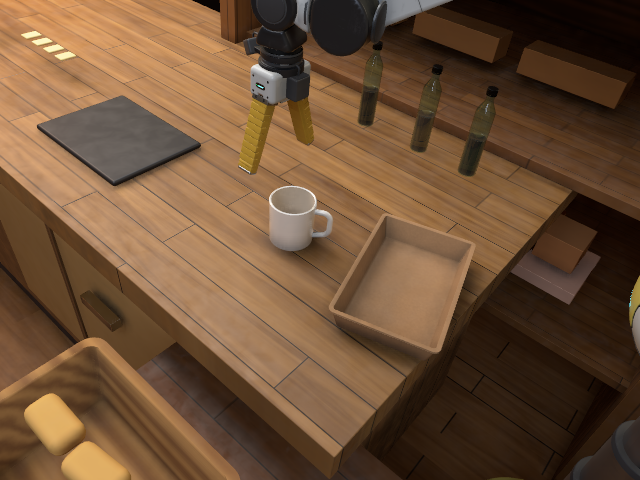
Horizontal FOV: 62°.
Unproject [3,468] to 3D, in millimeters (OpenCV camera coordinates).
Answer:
(-502, 363, 841)

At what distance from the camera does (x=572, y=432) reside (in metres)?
1.908

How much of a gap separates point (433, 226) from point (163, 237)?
0.554 m

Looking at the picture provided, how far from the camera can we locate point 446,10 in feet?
5.738

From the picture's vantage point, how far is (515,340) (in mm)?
2201

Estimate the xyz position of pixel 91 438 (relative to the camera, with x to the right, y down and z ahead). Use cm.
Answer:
(-38.6, 33.6, 89.6)

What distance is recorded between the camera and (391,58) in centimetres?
168.8

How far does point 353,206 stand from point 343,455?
0.546 meters

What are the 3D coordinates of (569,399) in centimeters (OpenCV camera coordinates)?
(94.6, 60.5, 201.0)

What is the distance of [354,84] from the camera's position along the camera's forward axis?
1557 mm

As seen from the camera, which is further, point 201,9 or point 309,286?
point 201,9

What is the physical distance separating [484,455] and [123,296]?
1.316 m

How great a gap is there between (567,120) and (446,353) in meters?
0.768

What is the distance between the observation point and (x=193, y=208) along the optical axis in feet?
3.614

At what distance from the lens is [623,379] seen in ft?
4.754

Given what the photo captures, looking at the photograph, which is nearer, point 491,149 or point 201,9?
point 491,149

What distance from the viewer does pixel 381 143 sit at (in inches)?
53.40

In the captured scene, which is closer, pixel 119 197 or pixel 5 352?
pixel 119 197

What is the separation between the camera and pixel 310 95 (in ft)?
4.981

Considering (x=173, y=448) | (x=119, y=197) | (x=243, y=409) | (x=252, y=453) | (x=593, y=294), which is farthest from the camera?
(x=593, y=294)

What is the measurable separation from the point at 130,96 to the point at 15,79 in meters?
0.323

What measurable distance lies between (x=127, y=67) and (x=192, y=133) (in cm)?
41.8

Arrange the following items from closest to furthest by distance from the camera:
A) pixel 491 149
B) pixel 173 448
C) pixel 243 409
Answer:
pixel 173 448
pixel 243 409
pixel 491 149
